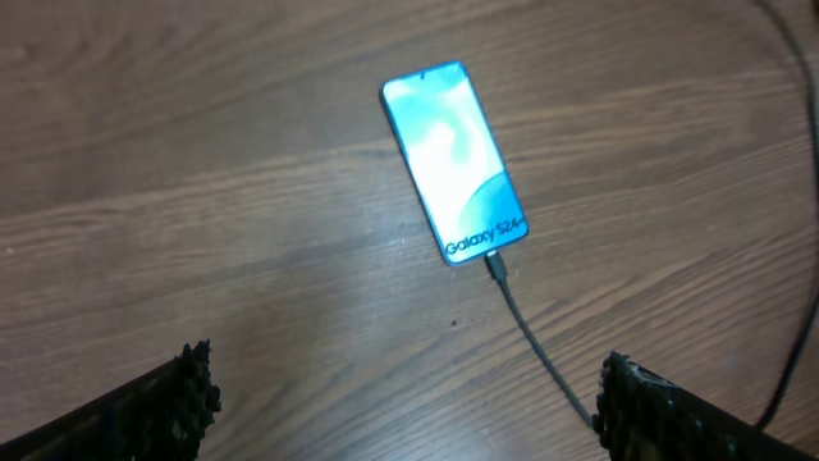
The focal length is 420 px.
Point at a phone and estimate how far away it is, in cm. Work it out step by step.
Position in the image: (437, 115)
Edges: (419, 72), (489, 250)
Span in the image = √((489 − 419)² + (250 − 72)²) = 191 px
Real span ≈ 15.7 cm
Depth = focal length × real span / span in the image = 420 × 15.7 / 191 = 34.5 cm
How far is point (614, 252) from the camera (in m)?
0.362
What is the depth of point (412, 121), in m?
0.337
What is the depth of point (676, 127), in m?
0.387
